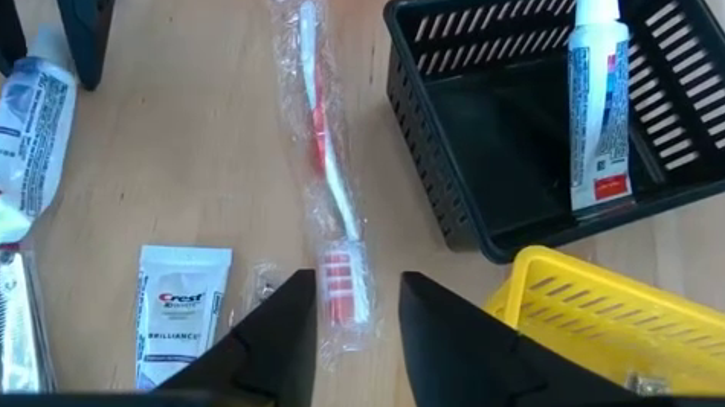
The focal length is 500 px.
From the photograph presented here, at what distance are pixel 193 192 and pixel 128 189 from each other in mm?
27

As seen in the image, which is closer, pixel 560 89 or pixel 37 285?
pixel 37 285

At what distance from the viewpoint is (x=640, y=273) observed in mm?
251

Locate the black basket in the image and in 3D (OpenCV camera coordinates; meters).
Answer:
(472, 105), at (0.055, -0.050, 0.259)

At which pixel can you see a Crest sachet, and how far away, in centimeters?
(182, 319), 18.3 centimeters

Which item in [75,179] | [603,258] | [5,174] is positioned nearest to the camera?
[5,174]

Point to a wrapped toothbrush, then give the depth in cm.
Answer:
[327,166], 22.6 cm

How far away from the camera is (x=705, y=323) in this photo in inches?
7.18

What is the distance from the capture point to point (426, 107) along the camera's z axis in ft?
0.644

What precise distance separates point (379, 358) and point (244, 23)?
0.172m

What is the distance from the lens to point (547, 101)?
0.271 meters

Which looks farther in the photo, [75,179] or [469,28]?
[469,28]

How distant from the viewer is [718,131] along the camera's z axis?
0.243m

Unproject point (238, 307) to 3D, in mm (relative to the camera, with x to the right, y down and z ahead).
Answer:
(-51, 43, 199)

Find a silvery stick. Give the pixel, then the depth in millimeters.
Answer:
(14, 326), 169 millimeters

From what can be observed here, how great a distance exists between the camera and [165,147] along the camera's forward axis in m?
0.213

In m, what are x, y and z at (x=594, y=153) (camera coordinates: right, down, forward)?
(0.108, -0.024, 0.243)

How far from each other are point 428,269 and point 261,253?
7.4 centimetres

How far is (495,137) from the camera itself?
0.255 meters

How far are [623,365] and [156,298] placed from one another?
0.657ft

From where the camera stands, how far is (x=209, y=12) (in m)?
0.241
